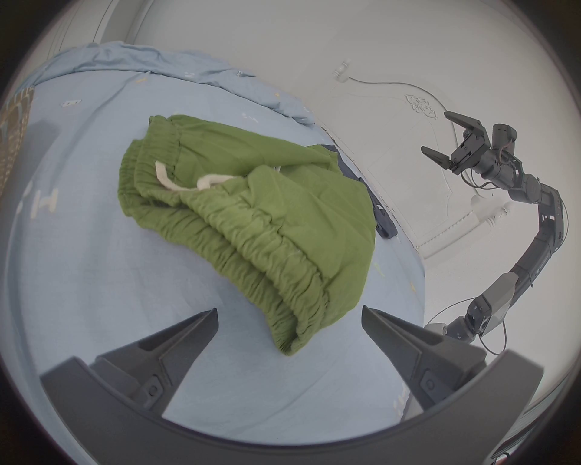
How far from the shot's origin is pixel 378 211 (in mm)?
491

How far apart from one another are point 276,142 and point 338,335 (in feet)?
0.757

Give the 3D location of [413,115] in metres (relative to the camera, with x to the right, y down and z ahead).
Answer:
(0.678, -0.645, 0.594)

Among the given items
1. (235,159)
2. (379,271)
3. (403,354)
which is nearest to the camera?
(403,354)

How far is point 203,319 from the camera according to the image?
72mm

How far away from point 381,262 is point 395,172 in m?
0.703

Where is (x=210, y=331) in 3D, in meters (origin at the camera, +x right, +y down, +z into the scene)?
(-0.047, 0.059, 0.077)

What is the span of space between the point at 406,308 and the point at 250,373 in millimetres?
357

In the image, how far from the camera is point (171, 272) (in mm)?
92

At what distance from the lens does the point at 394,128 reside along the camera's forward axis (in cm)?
69.1

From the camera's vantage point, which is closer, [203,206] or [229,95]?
[203,206]

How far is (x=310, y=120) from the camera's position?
0.697 meters

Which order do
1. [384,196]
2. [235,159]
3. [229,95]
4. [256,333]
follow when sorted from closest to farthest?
[256,333]
[235,159]
[229,95]
[384,196]

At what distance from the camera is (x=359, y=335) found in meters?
0.159

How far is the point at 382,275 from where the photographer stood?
28.6cm

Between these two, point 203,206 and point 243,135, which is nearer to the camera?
point 203,206

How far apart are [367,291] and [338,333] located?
0.104 meters

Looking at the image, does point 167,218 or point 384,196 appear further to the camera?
point 384,196

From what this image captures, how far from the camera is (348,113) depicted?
86.9 cm

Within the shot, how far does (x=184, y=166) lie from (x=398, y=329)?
6.69 inches

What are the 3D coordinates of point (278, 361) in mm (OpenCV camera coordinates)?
(-9, 97, 99)

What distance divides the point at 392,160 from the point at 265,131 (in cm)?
76.5

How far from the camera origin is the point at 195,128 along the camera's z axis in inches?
4.73
